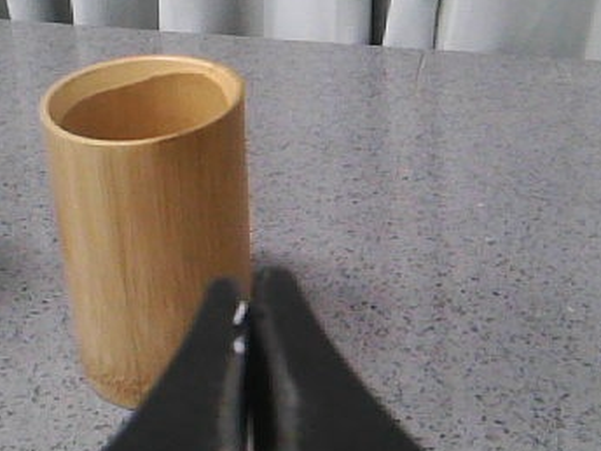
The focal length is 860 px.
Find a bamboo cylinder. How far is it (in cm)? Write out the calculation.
Location: (154, 268)
Opposite edges: (61, 242), (247, 214)
Apparent size = sqrt((247 - 61)**2 + (242 - 214)**2) = 188 px
Physical size ~ 7.4 cm
Depth = focal length * physical size / apparent size = 860 * 7.4 / 188 = 33.9 cm
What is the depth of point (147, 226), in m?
0.316
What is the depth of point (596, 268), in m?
0.440
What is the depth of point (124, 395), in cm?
35.9
